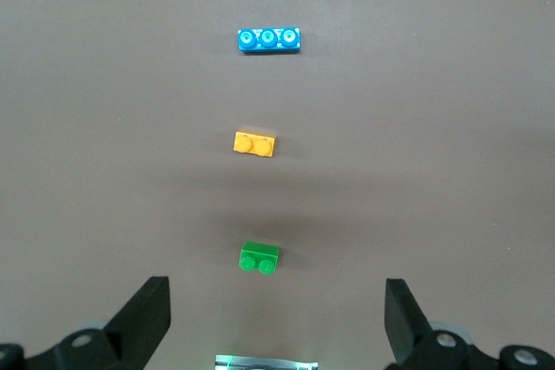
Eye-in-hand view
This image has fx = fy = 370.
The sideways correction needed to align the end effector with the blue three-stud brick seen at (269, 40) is 41 millimetres to the left.
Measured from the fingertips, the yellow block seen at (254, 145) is 422 millimetres away.
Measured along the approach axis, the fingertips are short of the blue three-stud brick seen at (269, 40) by 401 millimetres.
